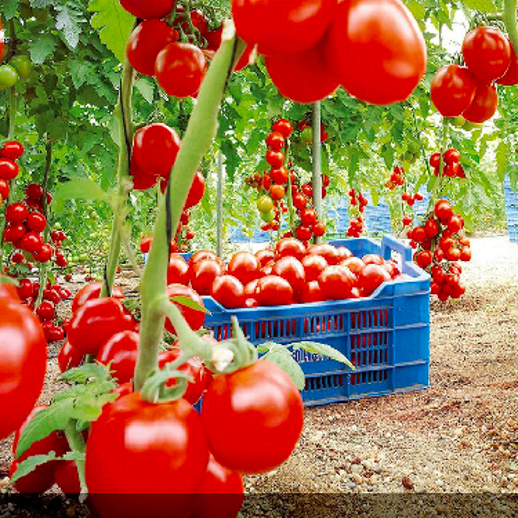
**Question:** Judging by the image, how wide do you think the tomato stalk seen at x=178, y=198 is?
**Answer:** 0.4 inches

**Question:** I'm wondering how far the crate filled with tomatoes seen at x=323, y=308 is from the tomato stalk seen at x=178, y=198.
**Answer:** 35.1 inches

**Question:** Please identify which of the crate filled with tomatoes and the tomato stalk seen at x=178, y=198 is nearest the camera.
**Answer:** The tomato stalk

